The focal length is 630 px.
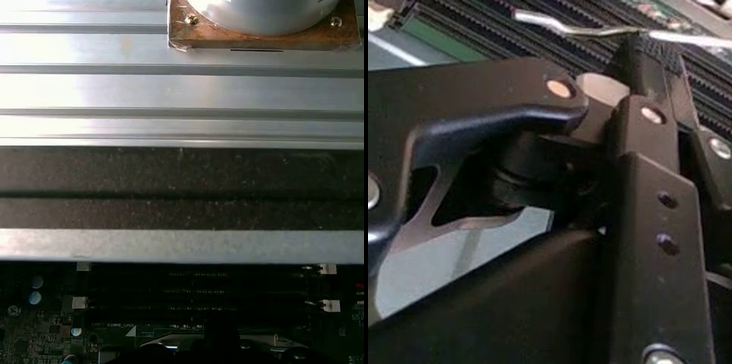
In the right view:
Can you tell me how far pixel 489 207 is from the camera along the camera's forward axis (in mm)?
117

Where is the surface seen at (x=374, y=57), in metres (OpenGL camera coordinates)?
(-0.052, 0.037, -0.185)

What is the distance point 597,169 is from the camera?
0.11m

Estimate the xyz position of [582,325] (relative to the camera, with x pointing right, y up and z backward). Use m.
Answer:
(0.004, -0.017, -0.077)

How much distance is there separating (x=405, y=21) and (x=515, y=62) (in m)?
0.07

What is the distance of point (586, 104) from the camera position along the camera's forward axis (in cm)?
11.7

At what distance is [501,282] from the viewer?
7.7cm

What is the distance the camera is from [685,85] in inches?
5.68

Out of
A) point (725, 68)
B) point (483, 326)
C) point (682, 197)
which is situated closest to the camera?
point (483, 326)

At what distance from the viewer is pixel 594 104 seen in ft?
0.41

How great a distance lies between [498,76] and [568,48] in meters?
0.07

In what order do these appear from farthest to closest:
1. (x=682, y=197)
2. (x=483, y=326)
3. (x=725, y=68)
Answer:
(x=725, y=68), (x=682, y=197), (x=483, y=326)

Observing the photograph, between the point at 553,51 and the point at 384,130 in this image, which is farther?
the point at 553,51

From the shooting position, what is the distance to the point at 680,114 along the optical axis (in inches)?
5.15

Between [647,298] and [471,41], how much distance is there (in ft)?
0.42

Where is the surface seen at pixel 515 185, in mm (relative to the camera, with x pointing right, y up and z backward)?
(-6, 0, -114)

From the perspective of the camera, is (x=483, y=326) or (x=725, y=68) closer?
(x=483, y=326)

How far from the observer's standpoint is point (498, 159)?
11.2 cm

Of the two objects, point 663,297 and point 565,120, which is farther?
point 565,120

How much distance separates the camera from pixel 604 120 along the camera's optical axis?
0.12 meters

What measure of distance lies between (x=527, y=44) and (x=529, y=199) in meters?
0.08

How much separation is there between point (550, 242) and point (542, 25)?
0.10m

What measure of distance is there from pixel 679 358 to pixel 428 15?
0.14m
